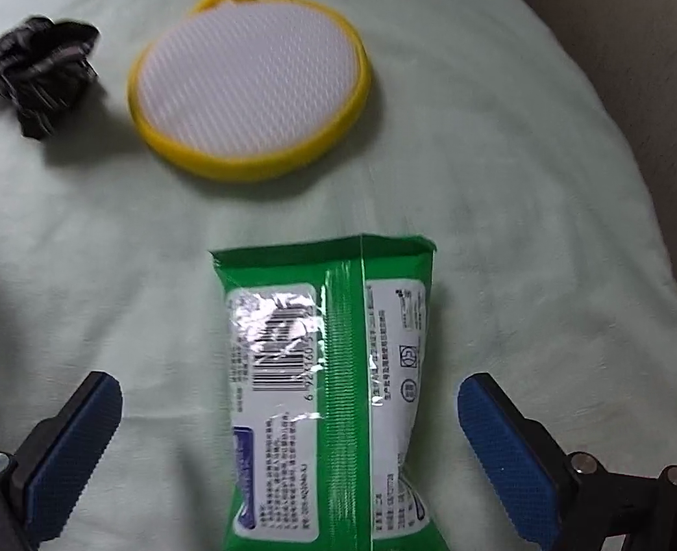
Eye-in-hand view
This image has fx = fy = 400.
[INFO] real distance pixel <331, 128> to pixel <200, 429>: 11.8 centimeters.
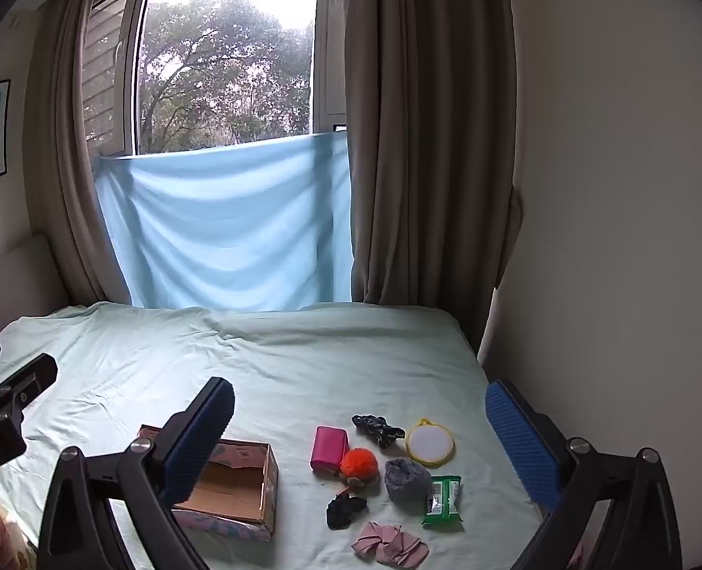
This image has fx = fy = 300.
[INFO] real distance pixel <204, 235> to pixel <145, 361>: 56.6 centimeters.
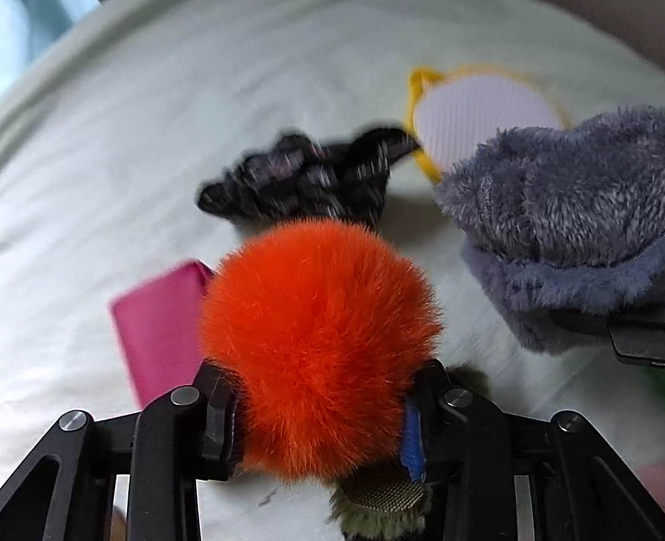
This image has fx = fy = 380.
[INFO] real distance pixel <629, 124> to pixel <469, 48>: 22.2 centimeters.
